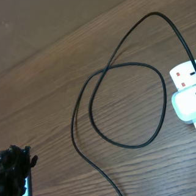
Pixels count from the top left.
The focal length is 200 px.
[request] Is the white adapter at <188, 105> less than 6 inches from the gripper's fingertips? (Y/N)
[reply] N.
